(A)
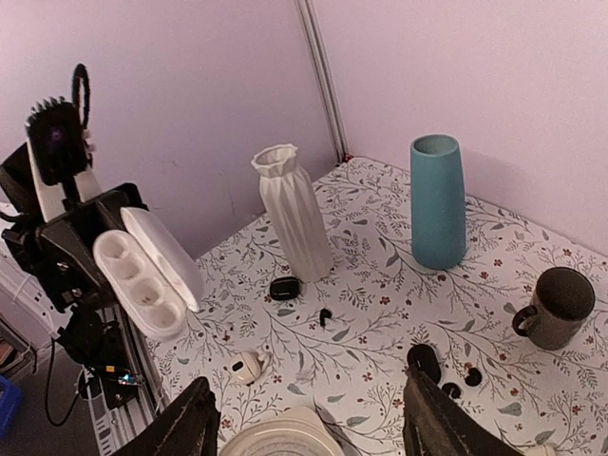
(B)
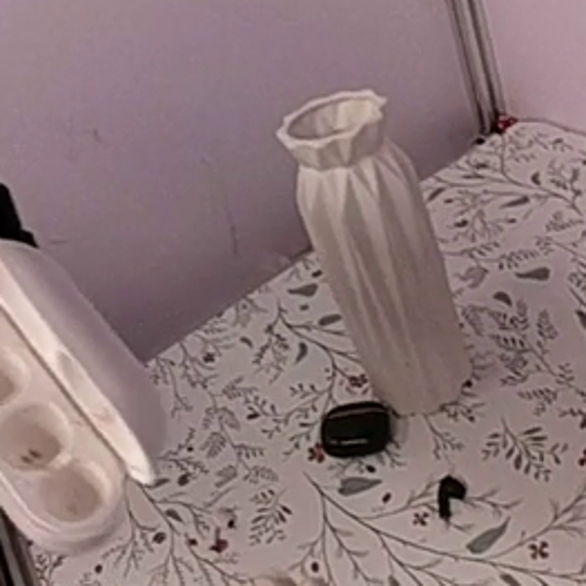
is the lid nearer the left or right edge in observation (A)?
Left.
